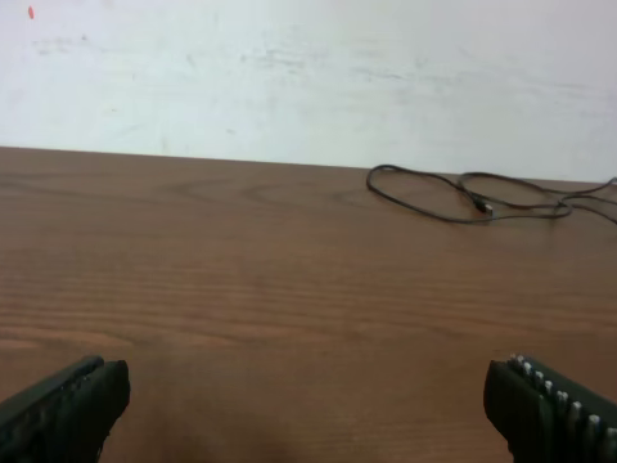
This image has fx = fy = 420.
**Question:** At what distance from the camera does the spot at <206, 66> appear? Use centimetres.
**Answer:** roughly 54.4 centimeters

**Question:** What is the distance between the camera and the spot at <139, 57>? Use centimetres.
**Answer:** roughly 52.8 centimeters

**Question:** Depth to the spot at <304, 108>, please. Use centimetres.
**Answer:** roughly 59.2 centimeters

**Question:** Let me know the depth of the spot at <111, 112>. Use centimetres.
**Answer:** roughly 55.7 centimeters

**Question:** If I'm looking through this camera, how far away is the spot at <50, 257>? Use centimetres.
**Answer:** roughly 37.8 centimeters

